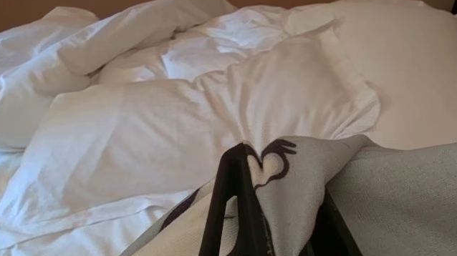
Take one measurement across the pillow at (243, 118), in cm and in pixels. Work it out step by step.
Real size ≈ 73.8 cm
Opposite edges: (13, 176), (368, 88)
Size in pixels = sqrt((368 - 13)^2 + (176 - 88)^2) = 366 px
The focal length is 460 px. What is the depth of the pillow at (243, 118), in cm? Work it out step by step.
Distance = focal length * real size / size in pixels = 460 * 73.8 / 366 = 92.8 cm
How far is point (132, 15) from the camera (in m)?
1.37
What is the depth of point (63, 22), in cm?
167.8
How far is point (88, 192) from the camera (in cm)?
91.6
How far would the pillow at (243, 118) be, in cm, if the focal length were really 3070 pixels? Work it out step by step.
Distance = focal length * real size / size in pixels = 3070 * 73.8 / 366 = 619.0 cm
